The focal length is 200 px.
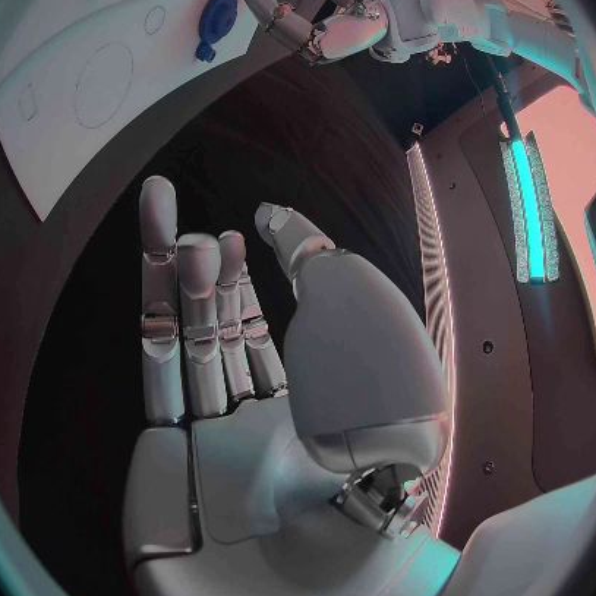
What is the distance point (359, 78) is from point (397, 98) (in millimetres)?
575

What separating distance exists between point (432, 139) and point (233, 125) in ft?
9.22

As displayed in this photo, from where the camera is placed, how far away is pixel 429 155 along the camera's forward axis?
6.713ft

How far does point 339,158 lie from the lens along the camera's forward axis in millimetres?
1179

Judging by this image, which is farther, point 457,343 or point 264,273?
point 457,343

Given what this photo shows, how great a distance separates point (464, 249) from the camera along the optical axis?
1391mm

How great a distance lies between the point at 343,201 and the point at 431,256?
1.26 metres

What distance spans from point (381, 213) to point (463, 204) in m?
1.02

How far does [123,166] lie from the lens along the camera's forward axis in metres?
0.16

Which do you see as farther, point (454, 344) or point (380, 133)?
point (380, 133)

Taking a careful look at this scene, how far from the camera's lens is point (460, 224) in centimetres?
147.8

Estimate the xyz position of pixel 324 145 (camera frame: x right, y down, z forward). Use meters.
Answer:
(0.174, -0.776, 1.104)

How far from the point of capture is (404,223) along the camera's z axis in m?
1.72

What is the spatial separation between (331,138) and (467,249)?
141.2 cm

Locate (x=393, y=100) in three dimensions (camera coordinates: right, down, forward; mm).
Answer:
(1305, -2091, 1930)

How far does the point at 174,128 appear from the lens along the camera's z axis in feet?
0.75

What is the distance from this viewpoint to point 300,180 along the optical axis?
36.22 inches

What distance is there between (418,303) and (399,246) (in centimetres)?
44.2

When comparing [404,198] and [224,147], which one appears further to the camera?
[404,198]

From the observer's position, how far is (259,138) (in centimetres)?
79.9

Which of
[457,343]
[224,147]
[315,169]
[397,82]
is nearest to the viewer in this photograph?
[224,147]

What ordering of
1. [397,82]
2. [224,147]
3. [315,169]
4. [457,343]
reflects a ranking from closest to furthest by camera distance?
[224,147] → [315,169] → [457,343] → [397,82]

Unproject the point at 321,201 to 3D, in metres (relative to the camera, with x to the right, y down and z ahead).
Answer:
(0.126, -0.408, 0.987)
